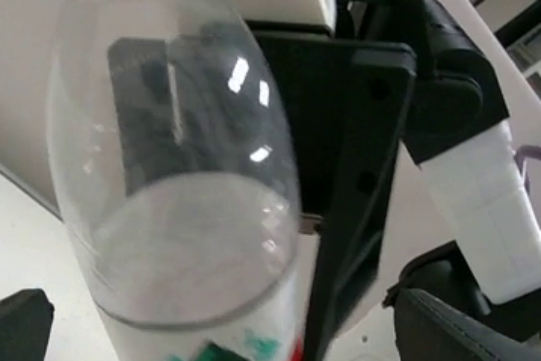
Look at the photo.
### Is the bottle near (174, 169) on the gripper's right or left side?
left

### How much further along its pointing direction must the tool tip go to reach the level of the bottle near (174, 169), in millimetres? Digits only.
14

